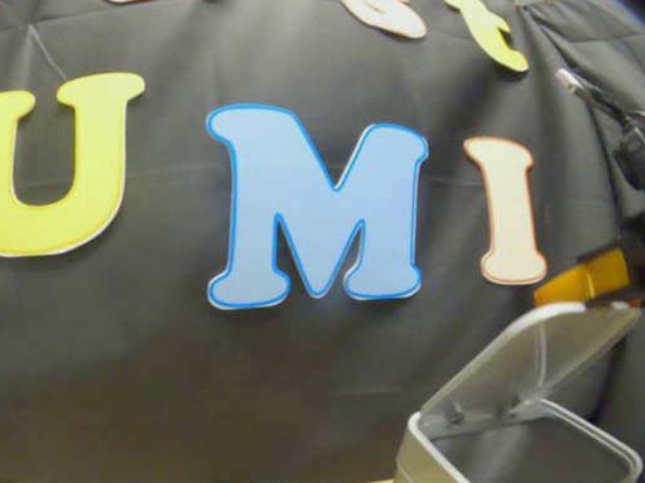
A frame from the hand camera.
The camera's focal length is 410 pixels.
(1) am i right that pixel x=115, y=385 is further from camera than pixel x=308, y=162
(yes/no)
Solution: No
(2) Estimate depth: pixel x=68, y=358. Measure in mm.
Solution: 476
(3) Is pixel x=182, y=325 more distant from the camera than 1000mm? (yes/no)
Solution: No
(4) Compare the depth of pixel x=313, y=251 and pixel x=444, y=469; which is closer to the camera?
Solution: pixel x=444, y=469
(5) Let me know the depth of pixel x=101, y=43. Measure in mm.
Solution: 542
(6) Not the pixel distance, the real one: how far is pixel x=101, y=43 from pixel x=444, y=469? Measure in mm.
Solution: 788
